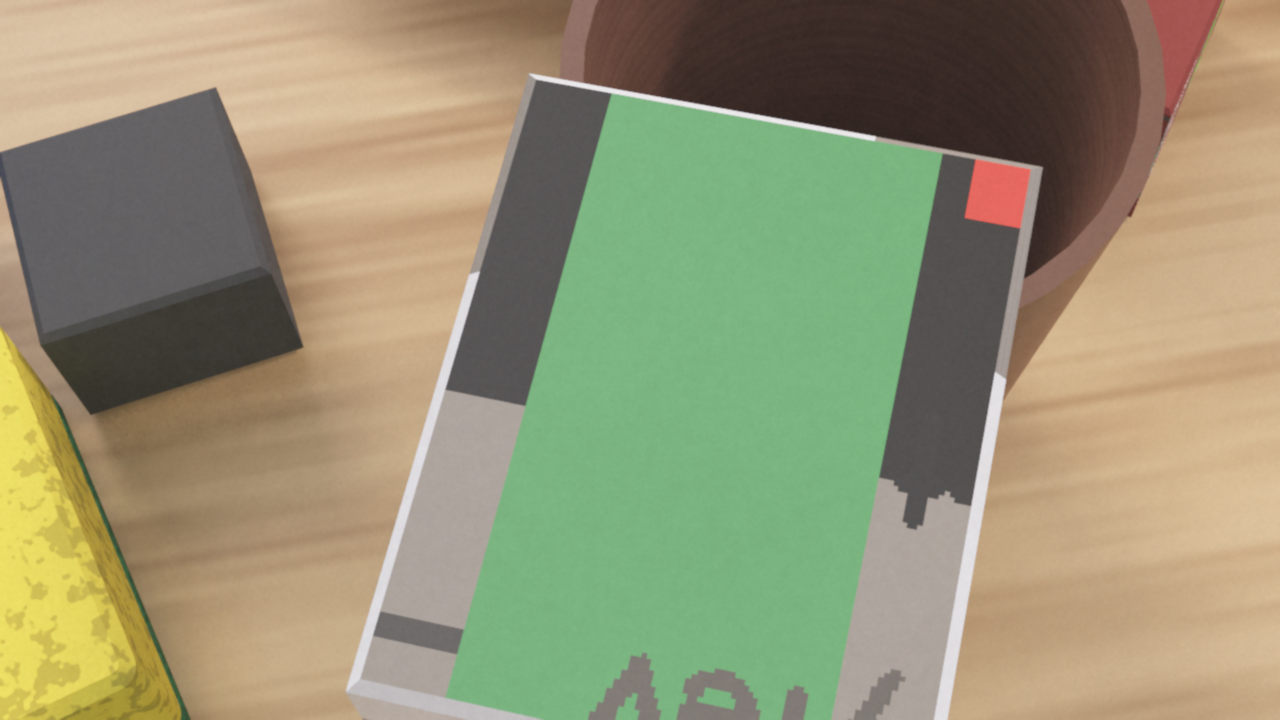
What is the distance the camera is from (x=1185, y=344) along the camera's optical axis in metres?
0.346

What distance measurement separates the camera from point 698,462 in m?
0.127

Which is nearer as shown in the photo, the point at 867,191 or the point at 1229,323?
the point at 867,191

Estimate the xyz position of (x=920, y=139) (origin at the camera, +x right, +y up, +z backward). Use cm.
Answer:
(4.3, 3.4, -31.3)

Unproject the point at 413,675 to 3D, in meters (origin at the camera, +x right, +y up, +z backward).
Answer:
(-0.014, -0.019, -0.122)

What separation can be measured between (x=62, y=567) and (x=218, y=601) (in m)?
0.040

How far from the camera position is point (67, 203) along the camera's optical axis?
32.9cm

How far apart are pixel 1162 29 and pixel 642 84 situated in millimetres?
99

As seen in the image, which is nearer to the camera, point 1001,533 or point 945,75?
point 945,75

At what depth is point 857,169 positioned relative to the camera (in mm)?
135

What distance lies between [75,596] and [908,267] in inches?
7.67

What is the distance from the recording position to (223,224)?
1.071 ft

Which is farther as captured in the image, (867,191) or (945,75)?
(945,75)

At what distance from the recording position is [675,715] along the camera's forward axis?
4.75 inches

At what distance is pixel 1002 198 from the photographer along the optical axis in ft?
0.440

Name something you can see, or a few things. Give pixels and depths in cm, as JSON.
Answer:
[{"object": "block", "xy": [147, 252], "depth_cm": 32.5}]

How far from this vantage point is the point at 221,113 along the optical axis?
1.102 feet

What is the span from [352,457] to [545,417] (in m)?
0.218
